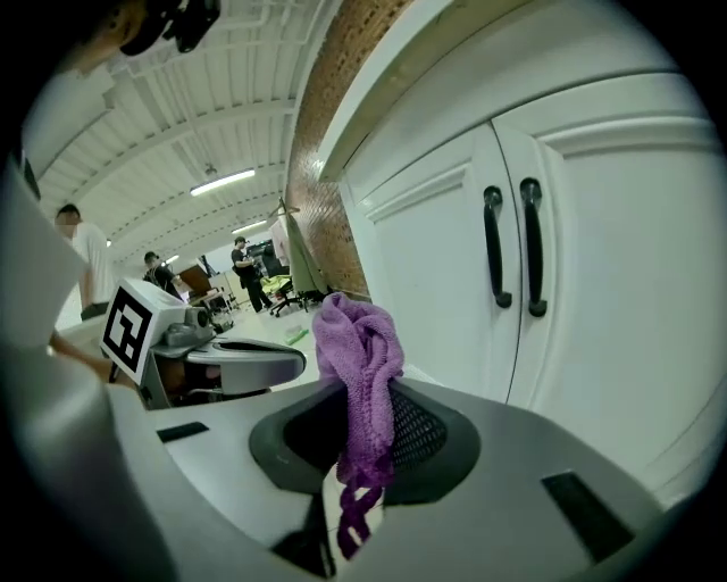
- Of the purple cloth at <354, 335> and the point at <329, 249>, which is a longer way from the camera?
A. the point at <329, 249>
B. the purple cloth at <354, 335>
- A
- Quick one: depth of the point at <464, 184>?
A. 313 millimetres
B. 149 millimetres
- B
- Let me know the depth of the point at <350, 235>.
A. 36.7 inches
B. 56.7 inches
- B
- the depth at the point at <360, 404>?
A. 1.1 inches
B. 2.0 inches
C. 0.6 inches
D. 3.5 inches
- D
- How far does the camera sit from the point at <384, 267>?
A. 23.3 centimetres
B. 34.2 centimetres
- B
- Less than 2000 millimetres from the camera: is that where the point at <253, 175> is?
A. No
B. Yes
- A
